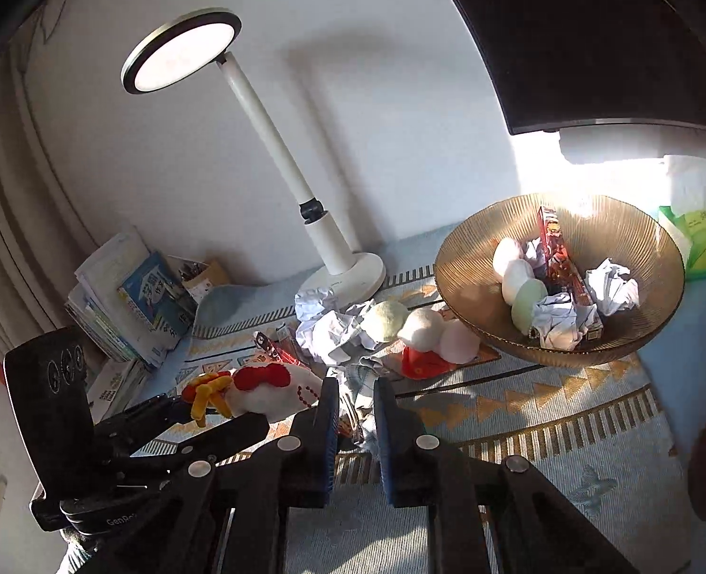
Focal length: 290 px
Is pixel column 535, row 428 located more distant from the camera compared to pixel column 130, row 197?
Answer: Nope.
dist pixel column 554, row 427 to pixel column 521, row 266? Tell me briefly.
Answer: Taking depth into account, pixel column 554, row 427 and pixel column 521, row 266 are 16.2 cm apart.
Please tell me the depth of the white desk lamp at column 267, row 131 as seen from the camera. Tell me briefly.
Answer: The depth of the white desk lamp at column 267, row 131 is 36.9 cm.
